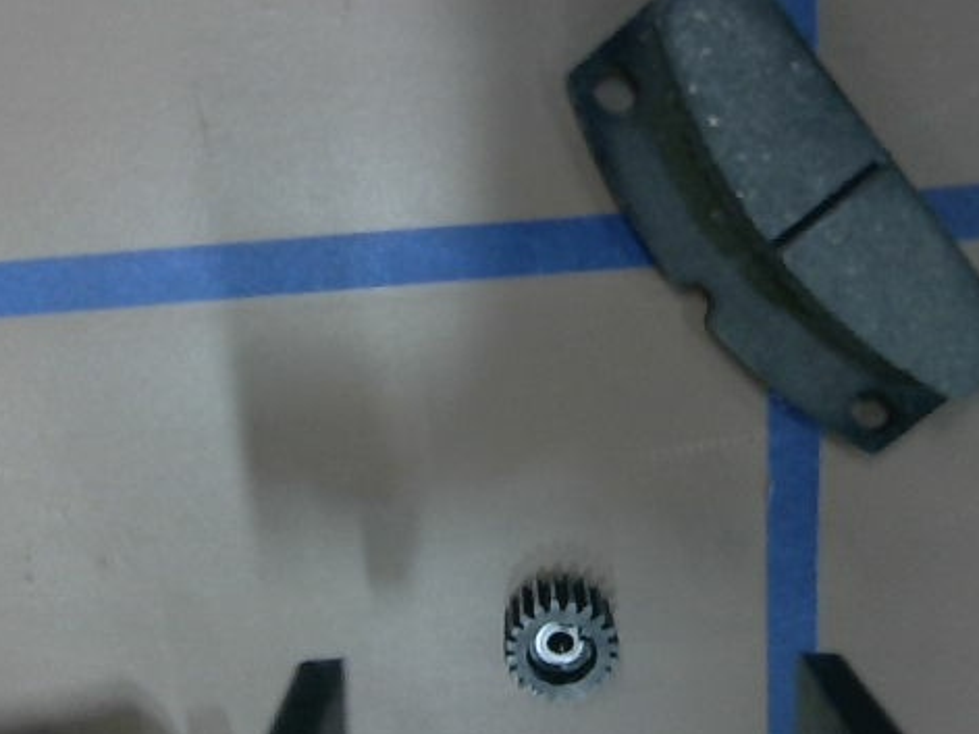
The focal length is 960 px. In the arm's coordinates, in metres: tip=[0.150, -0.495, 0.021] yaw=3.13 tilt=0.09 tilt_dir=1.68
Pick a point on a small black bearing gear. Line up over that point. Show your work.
Small black bearing gear: at (560, 635)
Going straight down, the gripper lands at: (557, 635)
Offset right in the image ≈ 0.001 m
Offset up in the image ≈ -0.001 m
Image right, in the arm's axes = (cos(yaw), sin(yaw)) = (cos(3.13), sin(3.13)) = (-1.000, 0.012)
Image up, in the arm's axes = (-sin(yaw), cos(yaw)) = (-0.012, -1.000)
Move = offset right × image right + offset up × image up = 0.001 × (-1.000, 0.012) + (-0.001) × (-0.012, -1.000) = (-0.001, 0.001) m
Target = tip + move = (0.150, -0.495) + (-0.001, 0.001) = (0.149, -0.494) m
Length of the move = √((-0.001)² + 0.001²) = 0.001 m
Lined up before moving (within 0.02 m)? 0.001 < 0.02, so yes
